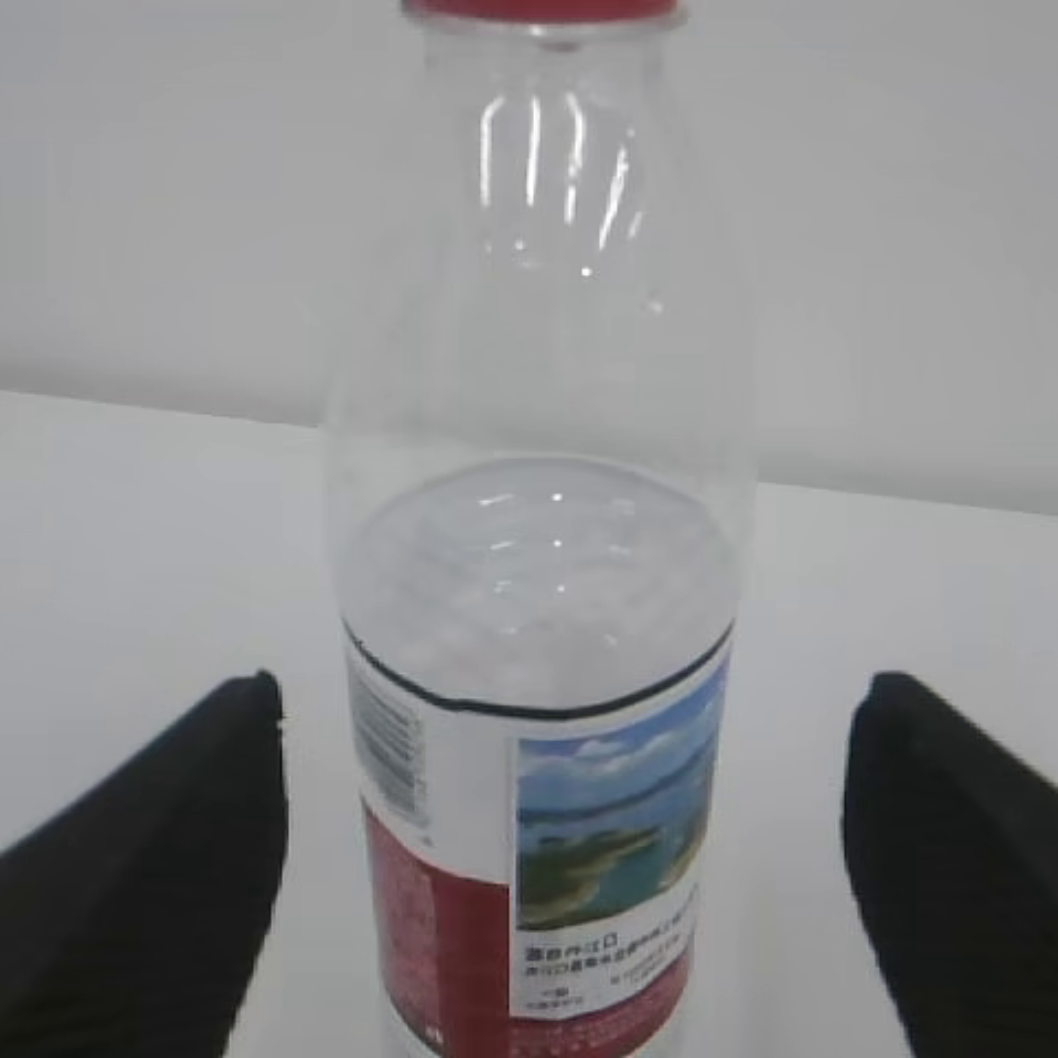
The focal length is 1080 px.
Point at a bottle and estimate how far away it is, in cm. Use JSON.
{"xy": [536, 424], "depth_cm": 45.5}
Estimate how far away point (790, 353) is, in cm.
41.7
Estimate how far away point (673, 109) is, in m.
0.38
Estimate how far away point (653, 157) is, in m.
0.39
